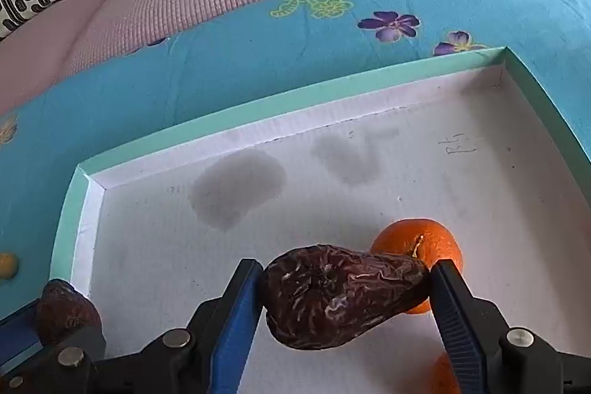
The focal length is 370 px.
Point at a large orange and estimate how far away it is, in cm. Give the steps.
Position in the image: (423, 238)
Opposite edges: (382, 230), (460, 252)
Size in the image = √((460 - 382)² + (252 - 230)²) = 81 px
True size ≈ 3.3 cm
Depth = focal length × true size / size in the image = 370 × 3.3 / 81 = 15.1 cm
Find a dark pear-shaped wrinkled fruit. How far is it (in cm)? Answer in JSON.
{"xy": [323, 295], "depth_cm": 10.1}
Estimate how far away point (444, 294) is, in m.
0.102
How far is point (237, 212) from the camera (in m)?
0.196
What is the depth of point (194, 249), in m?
0.187
